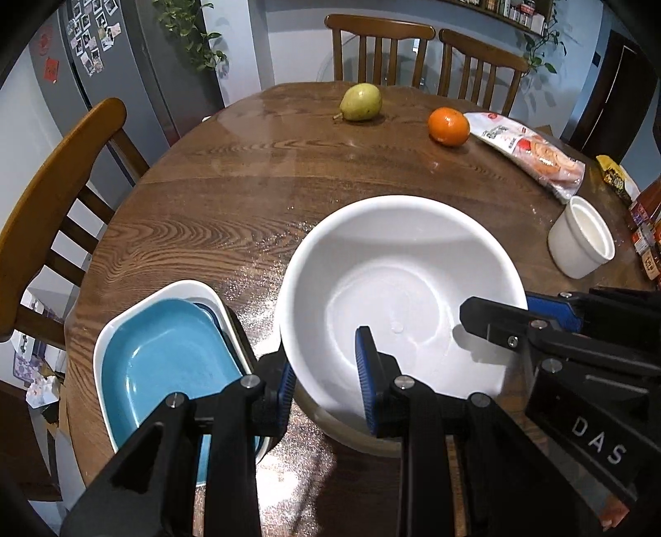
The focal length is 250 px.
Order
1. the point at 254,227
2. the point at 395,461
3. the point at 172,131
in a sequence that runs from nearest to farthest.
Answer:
1. the point at 395,461
2. the point at 254,227
3. the point at 172,131

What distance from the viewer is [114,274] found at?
0.679 ft

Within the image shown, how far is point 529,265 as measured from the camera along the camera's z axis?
0.207 metres

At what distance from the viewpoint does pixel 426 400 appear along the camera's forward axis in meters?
0.067

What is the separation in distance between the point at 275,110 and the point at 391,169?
23.7cm

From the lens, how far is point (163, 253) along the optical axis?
0.218 metres

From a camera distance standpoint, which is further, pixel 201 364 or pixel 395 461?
pixel 201 364

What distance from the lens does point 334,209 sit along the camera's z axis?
23.9 centimetres

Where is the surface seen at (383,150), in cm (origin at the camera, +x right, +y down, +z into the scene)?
(6.4, -15.0, 28.9)

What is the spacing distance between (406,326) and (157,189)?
33.8 centimetres

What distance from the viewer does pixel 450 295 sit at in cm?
14.2

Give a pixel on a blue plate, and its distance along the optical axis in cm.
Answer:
[165,364], 15.5 cm

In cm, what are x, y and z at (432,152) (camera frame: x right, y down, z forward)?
(13.4, -15.6, 29.1)

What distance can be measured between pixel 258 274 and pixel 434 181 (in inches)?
8.45

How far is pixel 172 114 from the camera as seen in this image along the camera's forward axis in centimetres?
76.1

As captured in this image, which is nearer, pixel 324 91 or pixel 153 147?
pixel 324 91

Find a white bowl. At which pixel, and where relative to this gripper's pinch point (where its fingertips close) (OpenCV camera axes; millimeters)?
[401, 285], offset (42, -26, 18)

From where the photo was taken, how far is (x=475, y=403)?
62 millimetres

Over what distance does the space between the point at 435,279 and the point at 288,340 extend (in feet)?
0.322

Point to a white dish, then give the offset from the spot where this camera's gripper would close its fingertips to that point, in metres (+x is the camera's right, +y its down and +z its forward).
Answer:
(196,291), offset (-0.102, -0.019, 0.040)
